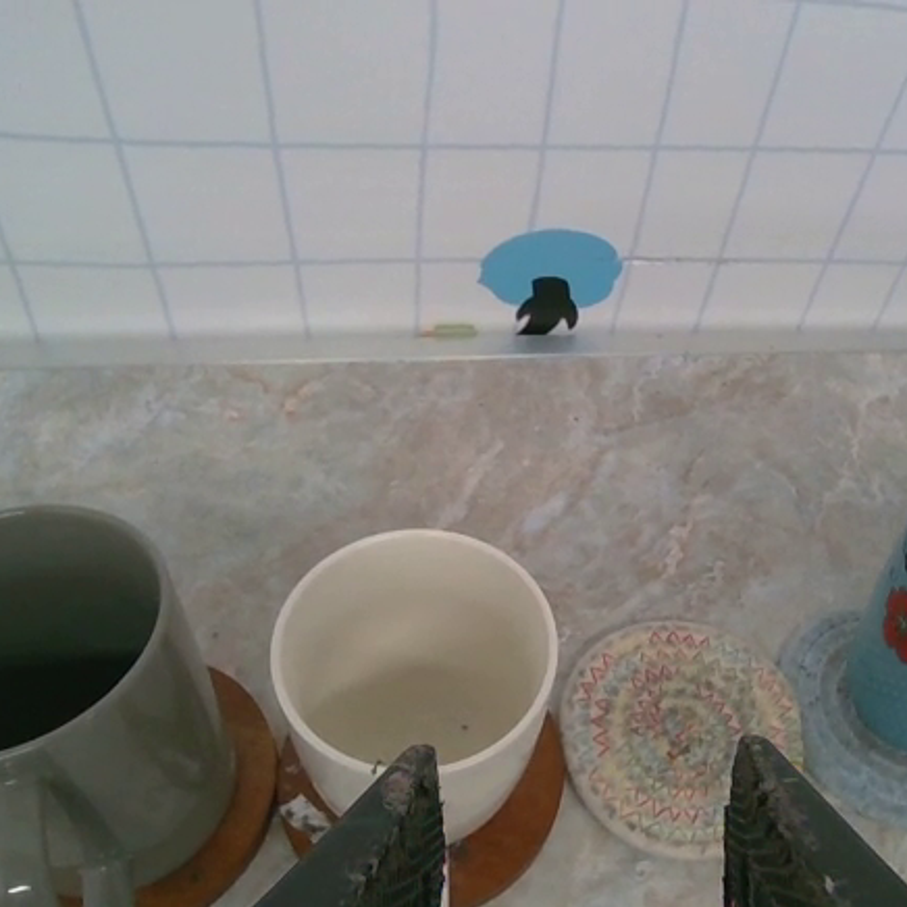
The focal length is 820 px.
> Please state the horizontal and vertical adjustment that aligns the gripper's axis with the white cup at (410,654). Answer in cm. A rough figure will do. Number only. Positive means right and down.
-6, 11
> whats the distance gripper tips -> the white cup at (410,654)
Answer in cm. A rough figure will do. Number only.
21
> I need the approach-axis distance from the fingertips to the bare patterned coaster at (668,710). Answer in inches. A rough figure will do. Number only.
8
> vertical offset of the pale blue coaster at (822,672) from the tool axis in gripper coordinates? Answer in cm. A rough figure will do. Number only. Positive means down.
17
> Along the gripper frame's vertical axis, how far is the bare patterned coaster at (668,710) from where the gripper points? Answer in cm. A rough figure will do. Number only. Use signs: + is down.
17
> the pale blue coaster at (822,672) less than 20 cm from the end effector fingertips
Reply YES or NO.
NO
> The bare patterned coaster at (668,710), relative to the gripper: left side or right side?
right
